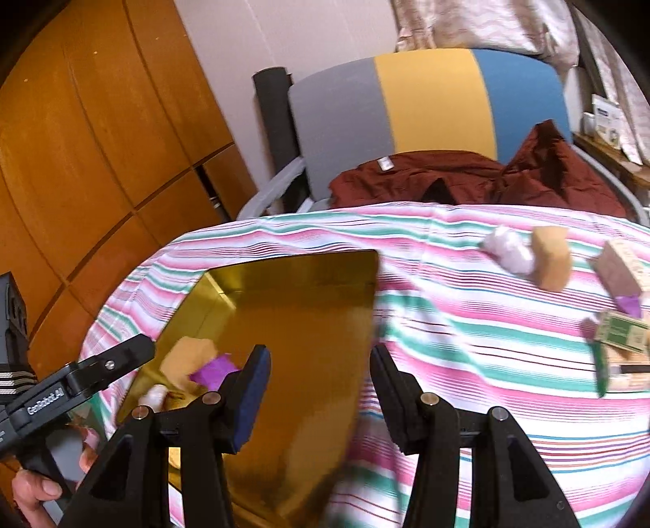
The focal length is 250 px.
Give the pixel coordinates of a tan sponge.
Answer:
[551, 258]

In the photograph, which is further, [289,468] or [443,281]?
[443,281]

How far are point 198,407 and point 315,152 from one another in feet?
3.236

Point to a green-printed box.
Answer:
(624, 333)

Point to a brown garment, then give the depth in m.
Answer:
(467, 179), 0.641 m

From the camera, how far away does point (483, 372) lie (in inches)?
6.65

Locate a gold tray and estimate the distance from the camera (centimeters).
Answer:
(309, 284), 32.2 centimeters

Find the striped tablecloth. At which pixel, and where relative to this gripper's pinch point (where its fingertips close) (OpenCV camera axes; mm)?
[467, 345], offset (134, 20, 64)

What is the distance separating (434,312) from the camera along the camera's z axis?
0.219 metres

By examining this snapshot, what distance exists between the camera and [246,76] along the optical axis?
0.902 metres

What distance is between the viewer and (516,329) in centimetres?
18.2

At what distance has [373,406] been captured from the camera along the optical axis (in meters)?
0.182

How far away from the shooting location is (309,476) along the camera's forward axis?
16.0 centimetres

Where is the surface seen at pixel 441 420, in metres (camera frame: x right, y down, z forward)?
(0.038, 0.042, 0.062)

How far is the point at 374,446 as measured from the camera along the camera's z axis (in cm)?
15.9

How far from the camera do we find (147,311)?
44.0 centimetres

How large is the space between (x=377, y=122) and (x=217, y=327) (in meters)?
0.822

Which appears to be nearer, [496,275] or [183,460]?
[183,460]

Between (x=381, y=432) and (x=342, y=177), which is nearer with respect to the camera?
(x=381, y=432)

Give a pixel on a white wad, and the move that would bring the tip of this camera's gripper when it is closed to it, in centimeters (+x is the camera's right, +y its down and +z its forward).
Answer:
(152, 396), offset (-20.0, 9.8, 9.9)

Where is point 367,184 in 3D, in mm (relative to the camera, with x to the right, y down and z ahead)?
(159, -326, 757)

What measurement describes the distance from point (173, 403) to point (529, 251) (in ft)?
1.305

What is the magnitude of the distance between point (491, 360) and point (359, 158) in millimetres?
843
